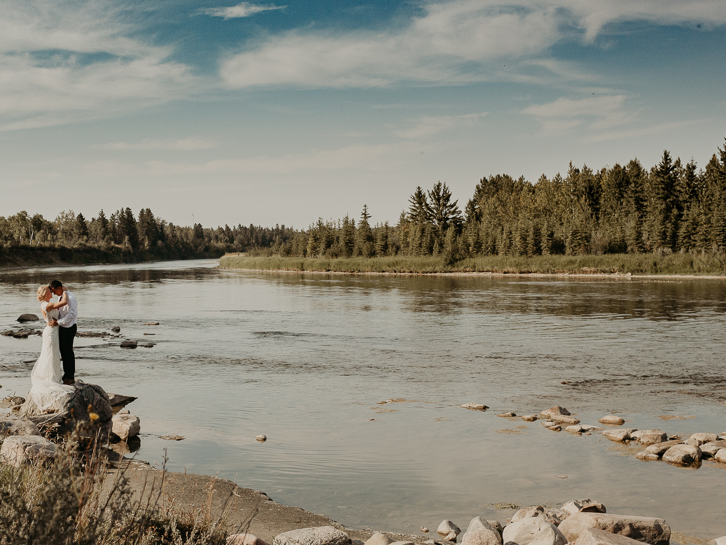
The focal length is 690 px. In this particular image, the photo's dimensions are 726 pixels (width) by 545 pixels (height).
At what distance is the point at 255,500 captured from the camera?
936cm

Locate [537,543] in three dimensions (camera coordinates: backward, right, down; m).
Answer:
(-7.74, 1.90, 2.99)

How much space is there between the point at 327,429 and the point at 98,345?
15.1 meters

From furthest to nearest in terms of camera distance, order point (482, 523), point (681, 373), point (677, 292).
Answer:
point (677, 292) → point (681, 373) → point (482, 523)

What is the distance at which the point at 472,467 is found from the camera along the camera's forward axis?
38.7 feet

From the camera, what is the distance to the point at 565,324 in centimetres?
3373

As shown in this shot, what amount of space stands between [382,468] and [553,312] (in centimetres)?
2987

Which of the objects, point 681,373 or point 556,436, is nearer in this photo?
point 556,436

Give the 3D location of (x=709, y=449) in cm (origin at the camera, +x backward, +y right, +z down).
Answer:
(-1265, 600, 310)

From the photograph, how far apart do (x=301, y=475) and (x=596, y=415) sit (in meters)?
7.87

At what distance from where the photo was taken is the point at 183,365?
71.4 ft

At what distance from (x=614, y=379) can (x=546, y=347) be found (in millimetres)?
5854

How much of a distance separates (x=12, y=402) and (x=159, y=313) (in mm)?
25135

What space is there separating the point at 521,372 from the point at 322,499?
12.7 metres

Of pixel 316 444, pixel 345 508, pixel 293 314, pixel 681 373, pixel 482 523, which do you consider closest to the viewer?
pixel 482 523

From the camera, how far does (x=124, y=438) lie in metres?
12.6

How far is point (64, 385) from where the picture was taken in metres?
12.2

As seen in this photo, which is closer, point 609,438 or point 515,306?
point 609,438

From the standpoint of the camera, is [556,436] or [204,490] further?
[556,436]

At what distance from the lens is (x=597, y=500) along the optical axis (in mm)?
10272

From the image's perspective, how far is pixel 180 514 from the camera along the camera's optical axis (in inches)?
286

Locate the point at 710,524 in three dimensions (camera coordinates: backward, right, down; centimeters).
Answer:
(-937, 448, 328)

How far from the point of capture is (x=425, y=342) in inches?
1103
